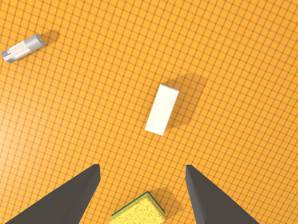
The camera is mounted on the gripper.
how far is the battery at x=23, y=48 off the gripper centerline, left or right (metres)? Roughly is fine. 0.21 metres to the left
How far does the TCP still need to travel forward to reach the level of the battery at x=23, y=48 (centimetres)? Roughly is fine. ~21 centimetres
